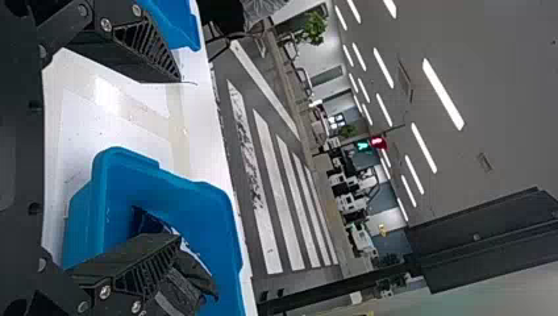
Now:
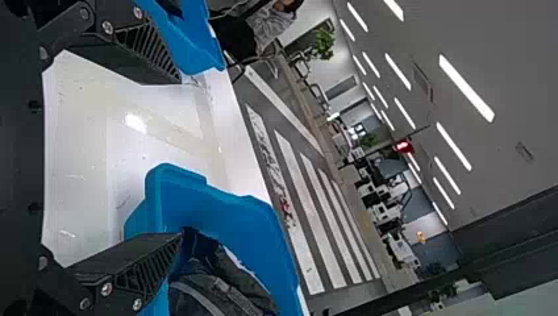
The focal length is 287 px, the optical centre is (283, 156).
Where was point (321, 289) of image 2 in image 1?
[280, 269]
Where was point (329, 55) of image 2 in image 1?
[319, 41]
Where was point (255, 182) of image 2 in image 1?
[218, 166]
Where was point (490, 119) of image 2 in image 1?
[459, 127]
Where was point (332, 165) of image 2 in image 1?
[307, 151]
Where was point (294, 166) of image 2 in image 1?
[268, 148]
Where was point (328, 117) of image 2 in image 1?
[310, 104]
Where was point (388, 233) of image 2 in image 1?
[352, 223]
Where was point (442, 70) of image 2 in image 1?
[425, 74]
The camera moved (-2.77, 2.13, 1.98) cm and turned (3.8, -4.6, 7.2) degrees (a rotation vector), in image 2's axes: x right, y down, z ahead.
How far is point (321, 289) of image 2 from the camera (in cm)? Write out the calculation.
In image 1: (280, 269)
Lens distortion: small
Corrected for the turn = (280, 269) rotated by (-3.8, 4.6, -7.2) degrees = (319, 290)
Parallax in x = 319 - 321 = -2 px, too small to triangulate
Depth by eye: about 275.3 cm
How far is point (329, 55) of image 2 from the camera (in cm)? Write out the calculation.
In image 1: (319, 41)
Lens distortion: small
Corrected for the turn = (319, 41) rotated by (-3.8, 4.6, -7.2) degrees = (328, 56)
Parallax in x = 328 - 329 = -1 px, too small to triangulate
Depth by eye: about 780.6 cm
